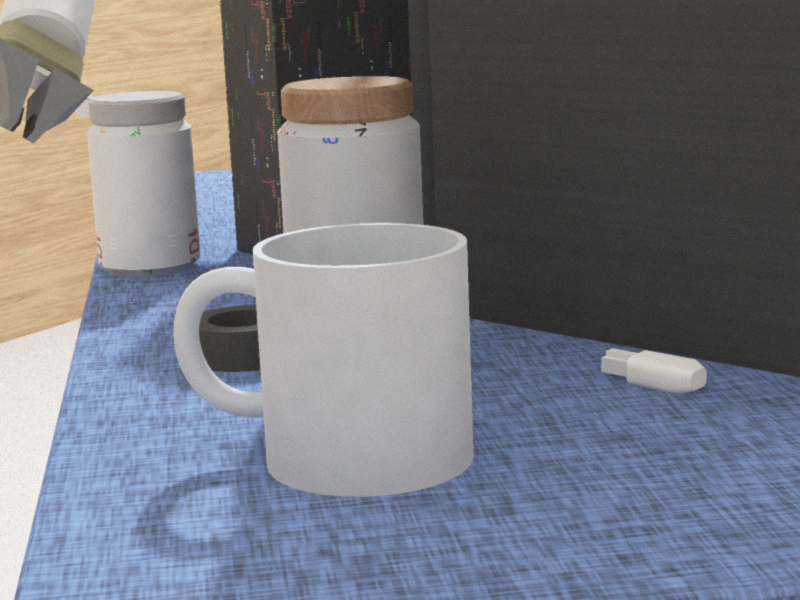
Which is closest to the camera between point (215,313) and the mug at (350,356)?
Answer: the mug at (350,356)
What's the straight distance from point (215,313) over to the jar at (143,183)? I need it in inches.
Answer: 7.1 in
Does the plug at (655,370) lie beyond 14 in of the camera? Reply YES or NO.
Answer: YES
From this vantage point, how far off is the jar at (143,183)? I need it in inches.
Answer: 34.5 in
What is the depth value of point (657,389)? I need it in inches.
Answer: 25.2 in
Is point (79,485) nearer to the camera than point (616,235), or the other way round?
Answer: point (79,485)
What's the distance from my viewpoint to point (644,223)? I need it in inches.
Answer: 27.1 in
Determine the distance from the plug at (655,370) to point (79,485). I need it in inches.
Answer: 9.6 in
